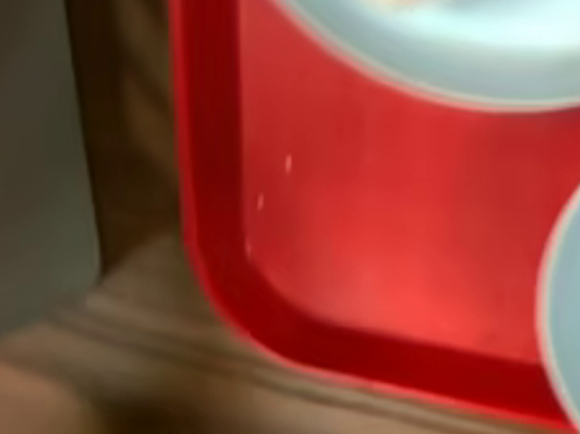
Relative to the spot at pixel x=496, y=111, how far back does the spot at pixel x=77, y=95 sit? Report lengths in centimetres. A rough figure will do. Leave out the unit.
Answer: 8
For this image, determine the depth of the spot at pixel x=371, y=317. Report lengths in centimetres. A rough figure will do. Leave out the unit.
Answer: 29
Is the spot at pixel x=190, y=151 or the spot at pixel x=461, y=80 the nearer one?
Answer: spot at pixel x=461, y=80
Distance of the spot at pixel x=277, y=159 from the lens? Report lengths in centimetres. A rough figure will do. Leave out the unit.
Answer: 29
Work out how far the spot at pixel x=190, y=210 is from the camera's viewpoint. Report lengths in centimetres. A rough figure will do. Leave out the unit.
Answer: 29
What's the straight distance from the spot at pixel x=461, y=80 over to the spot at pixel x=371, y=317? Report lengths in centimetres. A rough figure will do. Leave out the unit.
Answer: 10
